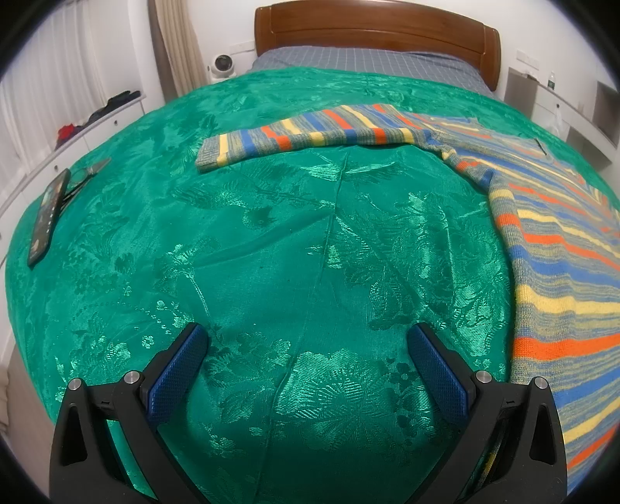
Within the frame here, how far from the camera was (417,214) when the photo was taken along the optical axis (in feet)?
0.425

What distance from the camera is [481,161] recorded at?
0.163 meters

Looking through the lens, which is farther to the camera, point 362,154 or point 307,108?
point 307,108

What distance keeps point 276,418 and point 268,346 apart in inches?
1.13

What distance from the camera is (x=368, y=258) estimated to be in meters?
0.112

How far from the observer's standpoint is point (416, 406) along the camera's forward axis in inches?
2.69

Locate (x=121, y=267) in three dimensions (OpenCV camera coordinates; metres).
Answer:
(-0.114, 0.007, 0.116)

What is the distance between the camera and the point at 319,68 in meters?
0.924

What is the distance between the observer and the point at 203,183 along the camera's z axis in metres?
0.168

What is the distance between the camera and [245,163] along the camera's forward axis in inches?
7.17

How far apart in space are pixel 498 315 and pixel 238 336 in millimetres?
119

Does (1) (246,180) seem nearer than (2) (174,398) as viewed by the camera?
No

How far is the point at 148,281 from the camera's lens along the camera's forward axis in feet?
0.359

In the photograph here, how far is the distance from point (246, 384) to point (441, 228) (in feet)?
0.411

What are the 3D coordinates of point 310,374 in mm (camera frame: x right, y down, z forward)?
(2, 43, 81)

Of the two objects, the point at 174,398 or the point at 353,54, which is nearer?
the point at 174,398

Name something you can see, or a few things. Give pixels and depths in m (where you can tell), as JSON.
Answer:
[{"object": "striped sweater", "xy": [562, 264]}, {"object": "phone", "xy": [49, 217]}, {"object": "green bedspread", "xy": [271, 252], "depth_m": 0.118}]

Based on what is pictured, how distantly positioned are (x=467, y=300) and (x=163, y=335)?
140 mm
